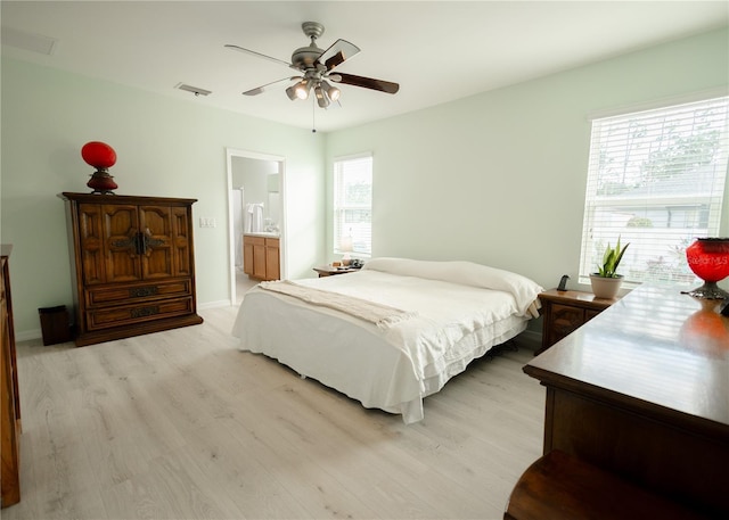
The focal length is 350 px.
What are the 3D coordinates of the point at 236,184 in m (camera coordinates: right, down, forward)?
(-2.65, -1.56, 7.26)

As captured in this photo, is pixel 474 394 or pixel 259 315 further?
pixel 259 315

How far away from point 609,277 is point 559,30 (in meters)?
1.86

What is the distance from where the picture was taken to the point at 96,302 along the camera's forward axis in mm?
3279

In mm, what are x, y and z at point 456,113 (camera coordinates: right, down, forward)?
(1016, -1628, 3883)

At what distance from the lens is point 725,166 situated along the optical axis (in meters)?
2.45

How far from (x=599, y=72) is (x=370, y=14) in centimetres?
203

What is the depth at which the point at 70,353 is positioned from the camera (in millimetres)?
3062

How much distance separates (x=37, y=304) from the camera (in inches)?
133

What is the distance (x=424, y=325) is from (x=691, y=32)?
9.25ft

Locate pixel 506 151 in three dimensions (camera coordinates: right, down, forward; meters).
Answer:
(1.43, -1.09, 3.53)

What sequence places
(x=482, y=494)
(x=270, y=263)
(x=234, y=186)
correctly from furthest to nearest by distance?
(x=234, y=186)
(x=270, y=263)
(x=482, y=494)

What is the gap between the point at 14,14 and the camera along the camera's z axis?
2.35 m

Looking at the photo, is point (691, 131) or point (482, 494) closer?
point (482, 494)

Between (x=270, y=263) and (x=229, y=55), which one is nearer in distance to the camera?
(x=229, y=55)

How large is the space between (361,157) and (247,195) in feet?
11.2

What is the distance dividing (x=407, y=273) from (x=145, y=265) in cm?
272

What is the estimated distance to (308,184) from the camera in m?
5.37

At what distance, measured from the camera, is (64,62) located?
3.11m

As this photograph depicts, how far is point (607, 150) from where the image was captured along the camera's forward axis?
9.73ft

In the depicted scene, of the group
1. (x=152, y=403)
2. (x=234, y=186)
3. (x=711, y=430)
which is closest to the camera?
(x=711, y=430)

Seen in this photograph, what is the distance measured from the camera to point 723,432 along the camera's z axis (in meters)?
0.66

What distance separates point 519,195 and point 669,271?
133cm
